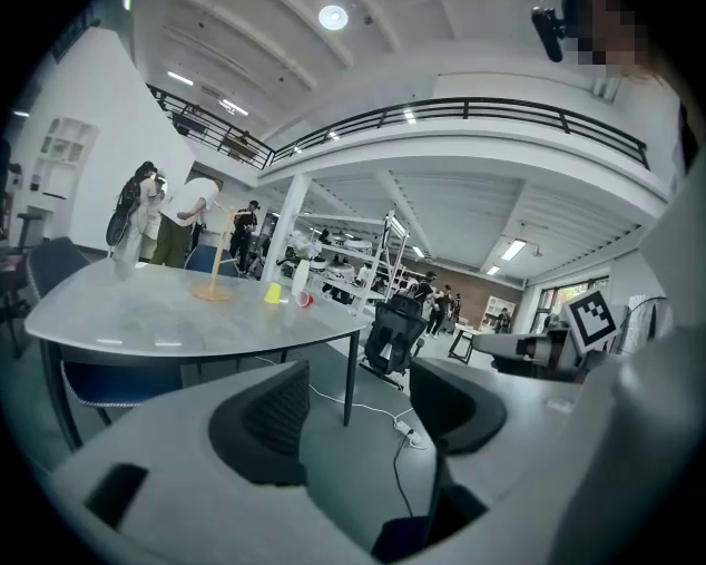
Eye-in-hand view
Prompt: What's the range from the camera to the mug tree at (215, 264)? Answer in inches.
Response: The depth of the mug tree at (215, 264) is 20.7 in.

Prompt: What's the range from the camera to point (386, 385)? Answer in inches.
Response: The depth of point (386, 385) is 58.6 in.

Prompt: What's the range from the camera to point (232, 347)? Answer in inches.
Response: The depth of point (232, 347) is 13.1 in.

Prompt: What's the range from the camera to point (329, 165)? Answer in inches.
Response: The depth of point (329, 165) is 90.6 in.

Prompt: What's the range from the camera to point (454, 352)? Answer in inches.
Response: The depth of point (454, 352) is 139.9 in.

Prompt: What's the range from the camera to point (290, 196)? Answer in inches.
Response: The depth of point (290, 196) is 110.4 in.

